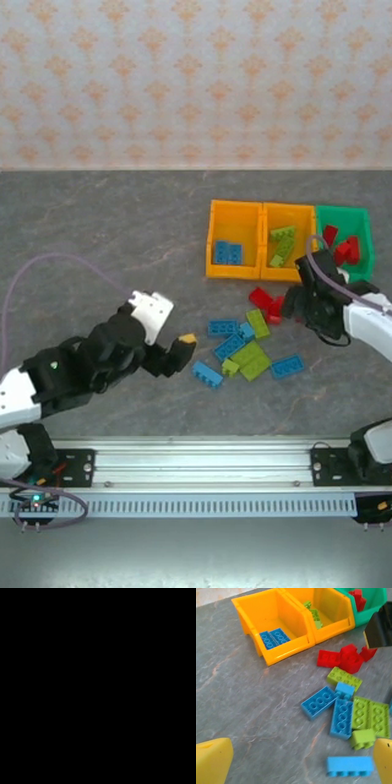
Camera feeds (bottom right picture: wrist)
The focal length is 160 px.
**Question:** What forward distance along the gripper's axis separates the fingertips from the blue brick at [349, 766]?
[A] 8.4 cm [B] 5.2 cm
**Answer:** A

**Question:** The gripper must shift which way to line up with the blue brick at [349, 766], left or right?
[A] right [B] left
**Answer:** A

